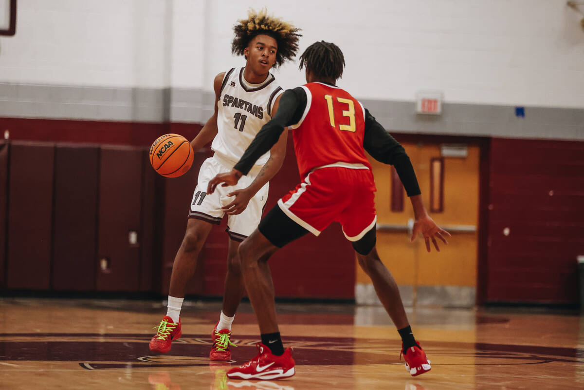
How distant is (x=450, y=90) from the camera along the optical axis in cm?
1831

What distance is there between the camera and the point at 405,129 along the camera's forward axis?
18187 mm

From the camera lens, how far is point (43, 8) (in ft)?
55.9

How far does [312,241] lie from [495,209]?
102 inches

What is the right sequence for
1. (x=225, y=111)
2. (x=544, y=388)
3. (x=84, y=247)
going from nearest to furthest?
(x=544, y=388), (x=225, y=111), (x=84, y=247)

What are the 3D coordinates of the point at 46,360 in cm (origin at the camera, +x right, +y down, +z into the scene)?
(-136, 92, 750)

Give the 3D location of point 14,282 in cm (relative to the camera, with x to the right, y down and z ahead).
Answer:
(-340, 107, 1656)

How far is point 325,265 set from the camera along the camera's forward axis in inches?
706

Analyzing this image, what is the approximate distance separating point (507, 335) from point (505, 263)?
6270 mm

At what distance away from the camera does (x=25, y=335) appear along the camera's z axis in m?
9.94

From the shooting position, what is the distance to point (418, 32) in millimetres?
18203

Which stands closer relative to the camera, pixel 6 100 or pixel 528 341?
pixel 528 341

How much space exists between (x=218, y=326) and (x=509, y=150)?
10899 mm

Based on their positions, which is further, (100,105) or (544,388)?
(100,105)

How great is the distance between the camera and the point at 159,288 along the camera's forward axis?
17.1 meters

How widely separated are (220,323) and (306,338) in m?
2.67

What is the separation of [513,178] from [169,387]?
1294 cm

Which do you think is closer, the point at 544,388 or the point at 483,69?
the point at 544,388

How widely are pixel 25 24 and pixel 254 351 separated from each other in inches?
363

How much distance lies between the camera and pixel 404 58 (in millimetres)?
18172

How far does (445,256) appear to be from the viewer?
1839cm

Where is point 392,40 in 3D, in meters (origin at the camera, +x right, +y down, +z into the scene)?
(1.35, -2.07, 18.14)

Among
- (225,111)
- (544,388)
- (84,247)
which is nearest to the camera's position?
(544,388)
